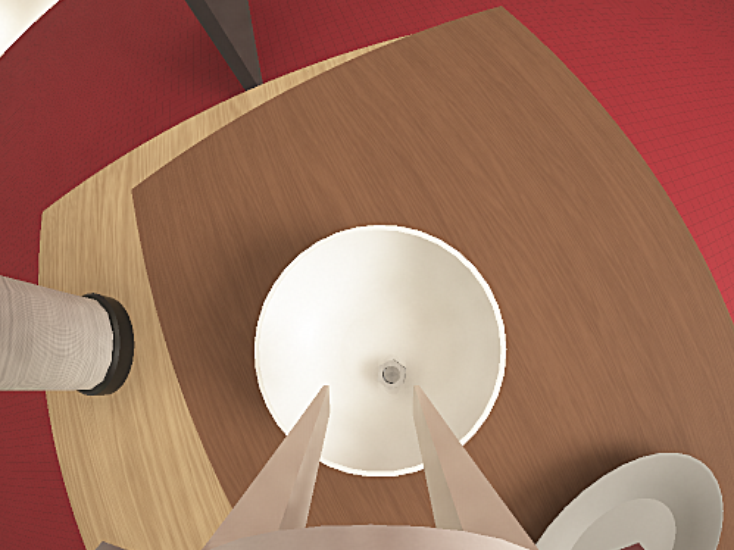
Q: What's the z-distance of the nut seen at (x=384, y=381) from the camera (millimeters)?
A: 219 mm.
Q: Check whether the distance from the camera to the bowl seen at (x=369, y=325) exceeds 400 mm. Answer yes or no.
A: No.
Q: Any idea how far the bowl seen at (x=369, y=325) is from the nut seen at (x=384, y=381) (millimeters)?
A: 38 mm.
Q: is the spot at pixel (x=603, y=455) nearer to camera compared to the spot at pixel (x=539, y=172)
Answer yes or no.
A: Yes.
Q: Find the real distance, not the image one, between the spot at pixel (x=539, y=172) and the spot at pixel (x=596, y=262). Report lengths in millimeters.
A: 77 mm.
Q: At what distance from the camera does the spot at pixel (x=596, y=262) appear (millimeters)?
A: 225 mm.
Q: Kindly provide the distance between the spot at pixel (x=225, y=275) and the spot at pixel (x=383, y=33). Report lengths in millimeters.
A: 1422 mm.
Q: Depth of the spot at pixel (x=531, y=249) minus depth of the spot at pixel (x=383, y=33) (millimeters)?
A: -1051 mm.
